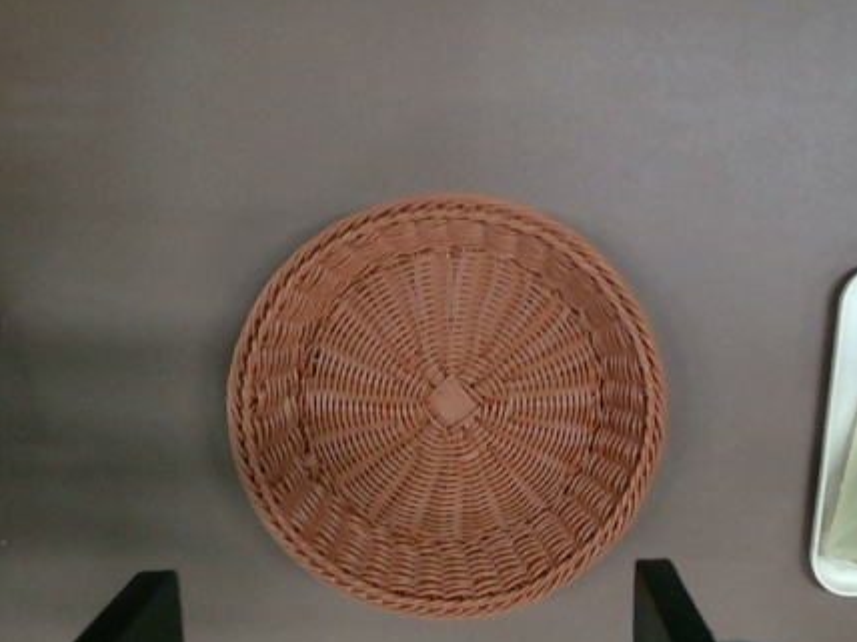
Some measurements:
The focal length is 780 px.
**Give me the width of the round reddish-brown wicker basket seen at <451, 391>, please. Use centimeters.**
29.1 centimeters

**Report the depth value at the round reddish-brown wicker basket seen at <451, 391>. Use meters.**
0.565 meters

